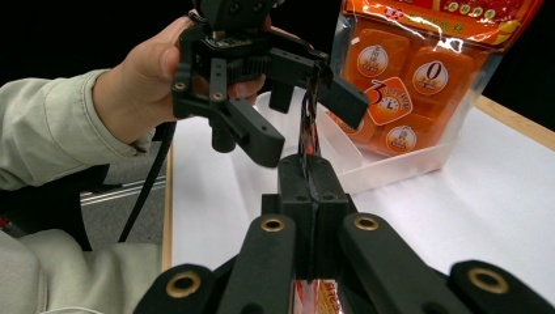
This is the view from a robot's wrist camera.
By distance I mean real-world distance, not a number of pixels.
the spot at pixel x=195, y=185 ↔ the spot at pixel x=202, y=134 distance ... 0.121 m.
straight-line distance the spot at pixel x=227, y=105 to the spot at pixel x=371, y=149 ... 0.270 m.
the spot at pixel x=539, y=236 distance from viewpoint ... 0.286 m.
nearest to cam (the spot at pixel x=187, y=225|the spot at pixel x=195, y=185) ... The spot at pixel x=187, y=225.
